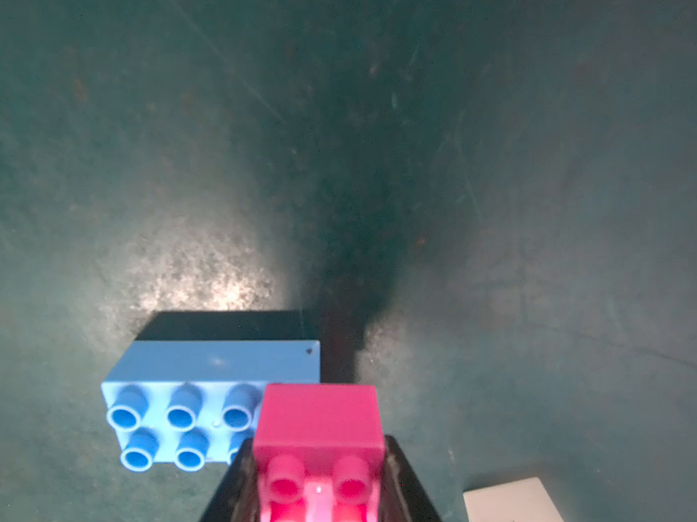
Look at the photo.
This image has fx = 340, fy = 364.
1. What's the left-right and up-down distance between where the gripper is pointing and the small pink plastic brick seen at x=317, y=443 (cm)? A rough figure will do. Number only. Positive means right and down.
(0, -2)
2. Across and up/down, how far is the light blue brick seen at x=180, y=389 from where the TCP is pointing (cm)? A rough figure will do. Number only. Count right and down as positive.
(-4, -1)
